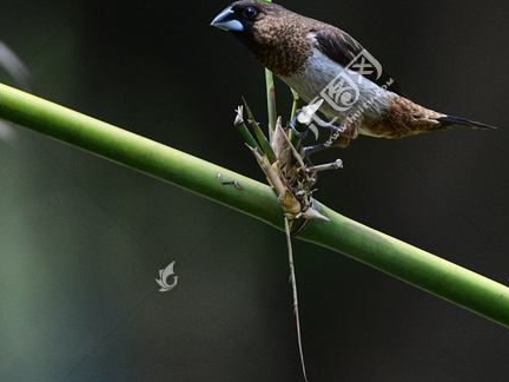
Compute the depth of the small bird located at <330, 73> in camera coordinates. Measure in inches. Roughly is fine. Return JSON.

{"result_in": 15}

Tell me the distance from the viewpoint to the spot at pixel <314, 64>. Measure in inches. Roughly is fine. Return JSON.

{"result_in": 15}

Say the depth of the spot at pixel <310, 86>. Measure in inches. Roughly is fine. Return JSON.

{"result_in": 15}

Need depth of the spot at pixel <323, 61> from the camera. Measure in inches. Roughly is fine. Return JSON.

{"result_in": 15}

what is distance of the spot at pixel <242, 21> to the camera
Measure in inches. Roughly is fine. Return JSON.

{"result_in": 14}

